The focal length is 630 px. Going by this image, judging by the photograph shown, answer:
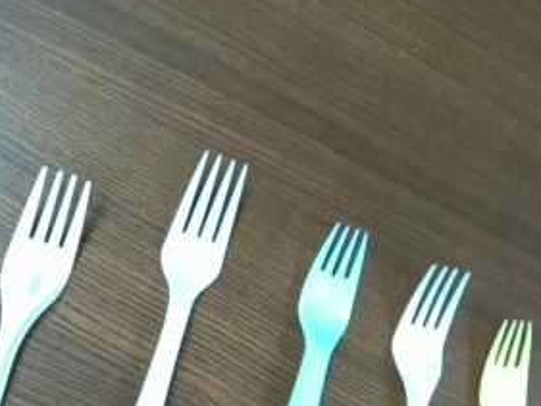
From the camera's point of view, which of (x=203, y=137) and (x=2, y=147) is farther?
(x=203, y=137)

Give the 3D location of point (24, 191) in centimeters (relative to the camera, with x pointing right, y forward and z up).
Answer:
(-10.5, 26.5, 0.5)

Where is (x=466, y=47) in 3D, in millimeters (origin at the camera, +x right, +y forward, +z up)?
(107, 341, 86)

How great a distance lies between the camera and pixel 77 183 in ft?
0.891

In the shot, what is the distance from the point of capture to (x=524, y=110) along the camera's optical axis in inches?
13.58

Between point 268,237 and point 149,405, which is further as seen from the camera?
point 268,237

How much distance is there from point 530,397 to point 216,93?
21.7 cm

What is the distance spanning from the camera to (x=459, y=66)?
337 millimetres

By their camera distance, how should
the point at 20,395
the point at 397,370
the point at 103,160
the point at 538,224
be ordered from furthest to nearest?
the point at 538,224 → the point at 397,370 → the point at 103,160 → the point at 20,395

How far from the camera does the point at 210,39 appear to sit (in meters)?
0.299

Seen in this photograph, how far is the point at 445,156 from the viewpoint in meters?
0.326

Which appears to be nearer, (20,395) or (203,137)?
(20,395)

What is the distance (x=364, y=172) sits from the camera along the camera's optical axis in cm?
31.2

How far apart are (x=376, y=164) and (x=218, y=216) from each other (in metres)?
0.086

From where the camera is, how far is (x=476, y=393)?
1.019ft

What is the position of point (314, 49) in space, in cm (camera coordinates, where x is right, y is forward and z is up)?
(2.2, 31.4, 7.8)

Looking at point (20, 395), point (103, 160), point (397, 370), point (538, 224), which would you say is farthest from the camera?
point (538, 224)

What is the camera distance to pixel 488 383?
0.310m

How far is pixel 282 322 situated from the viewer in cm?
28.9

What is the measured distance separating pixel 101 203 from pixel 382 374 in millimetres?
152

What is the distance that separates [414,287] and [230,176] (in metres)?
0.106

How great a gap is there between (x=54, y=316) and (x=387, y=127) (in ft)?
0.598

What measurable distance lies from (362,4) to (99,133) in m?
0.153
